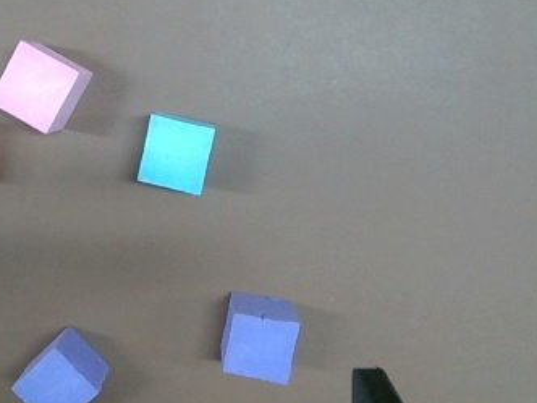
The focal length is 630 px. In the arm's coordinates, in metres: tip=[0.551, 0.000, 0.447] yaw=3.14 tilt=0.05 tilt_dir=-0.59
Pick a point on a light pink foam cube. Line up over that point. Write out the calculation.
Light pink foam cube: pixel (39, 89)
Where the gripper would land: (216, 170)
Offset right in the image ≈ -0.153 m
Offset up in the image ≈ 0.081 m
Image right, in the arm's axes = (cos(yaw), sin(yaw)) = (cos(3.14), sin(3.14)) = (-1.000, 0.002)
Image up, in the arm's axes = (-sin(yaw), cos(yaw)) = (-0.002, -1.000)
Move = offset right × image right + offset up × image up = -0.153 × (-1.000, 0.002) + 0.081 × (-0.002, -1.000) = (0.153, -0.081) m
Goal = tip + move = (0.551, 0.000) + (0.153, -0.081) = (0.704, -0.081) m
Length of the move = √(0.153² + (-0.081)²) = 0.173 m
Already lined up (within 0.02 m)? 0.173 ≥ 0.02, so no
